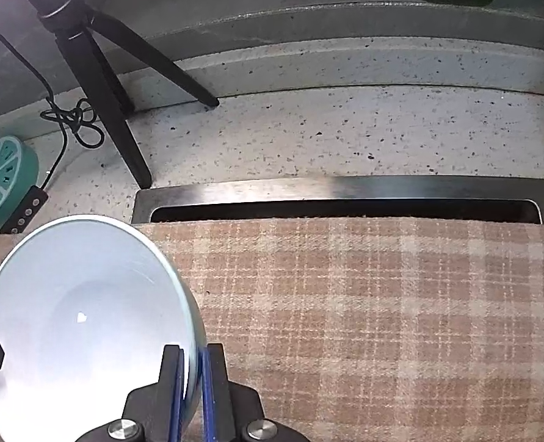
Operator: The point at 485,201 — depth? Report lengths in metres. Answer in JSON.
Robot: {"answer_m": 0.272}
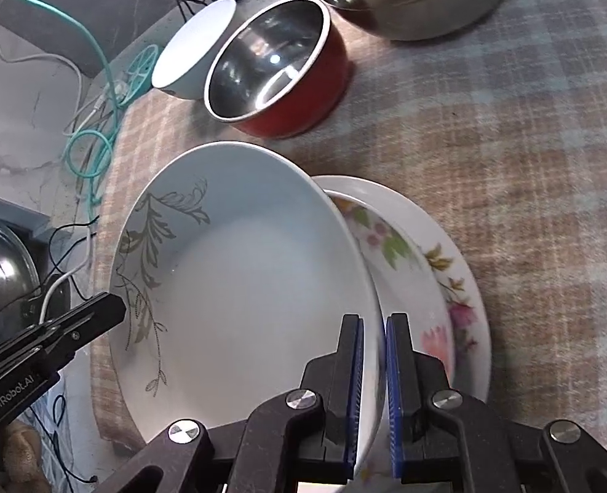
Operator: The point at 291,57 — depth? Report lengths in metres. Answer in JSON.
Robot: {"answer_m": 0.279}
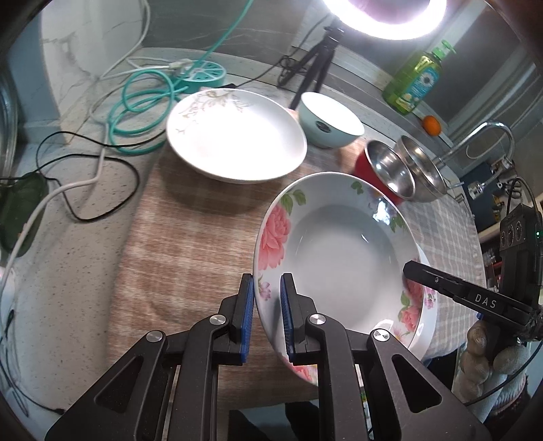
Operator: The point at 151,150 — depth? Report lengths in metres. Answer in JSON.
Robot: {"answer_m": 0.262}
